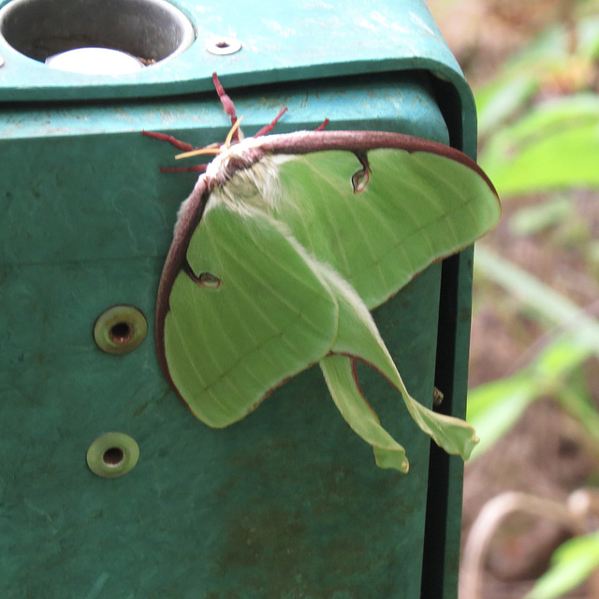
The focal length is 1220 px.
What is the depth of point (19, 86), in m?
0.266
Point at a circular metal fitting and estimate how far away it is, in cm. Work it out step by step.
Location: (120, 329)
Opposite edges: (95, 341), (145, 319)
Span in the image = sqrt((145 - 95)**2 + (341 - 319)**2) = 55 px
Physical span ~ 1.3 cm
Depth = focal length * physical span / span in the image = 1220 * 1.3 / 55 = 28.8 cm
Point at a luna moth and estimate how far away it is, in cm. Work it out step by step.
Location: (310, 269)
Opposite edges: (178, 392), (442, 145)
Span in the image = sqrt((442 - 178)**2 + (392 - 145)**2) = 362 px
Physical span ~ 8.3 cm
Depth = focal length * physical span / span in the image = 1220 * 8.3 / 362 = 28.0 cm
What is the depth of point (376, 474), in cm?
31.9
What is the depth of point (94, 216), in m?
0.271
